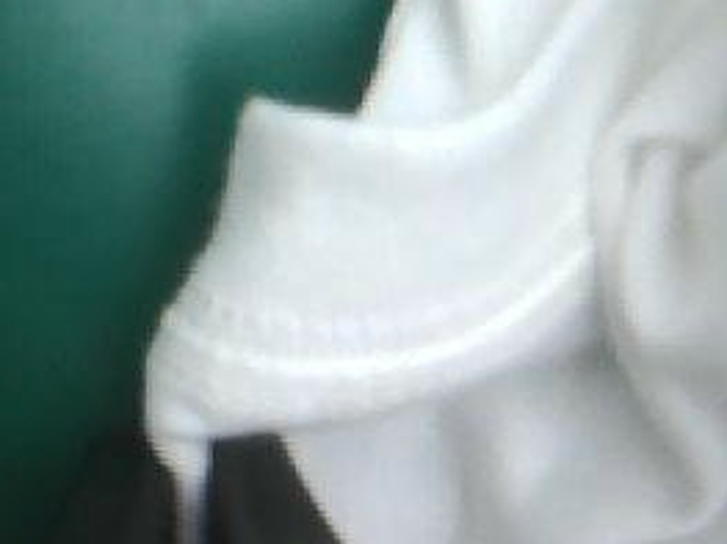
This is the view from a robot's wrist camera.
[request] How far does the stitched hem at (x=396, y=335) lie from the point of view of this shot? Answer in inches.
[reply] ~4.3 in
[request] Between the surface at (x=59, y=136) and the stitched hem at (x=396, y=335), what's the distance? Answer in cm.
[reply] ~3.1 cm
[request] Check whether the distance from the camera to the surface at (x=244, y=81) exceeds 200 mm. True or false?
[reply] False
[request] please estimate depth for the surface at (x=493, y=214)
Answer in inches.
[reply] ~4.3 in
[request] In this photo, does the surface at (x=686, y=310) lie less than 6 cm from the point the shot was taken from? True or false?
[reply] False
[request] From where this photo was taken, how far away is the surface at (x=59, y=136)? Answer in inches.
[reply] ~4.1 in
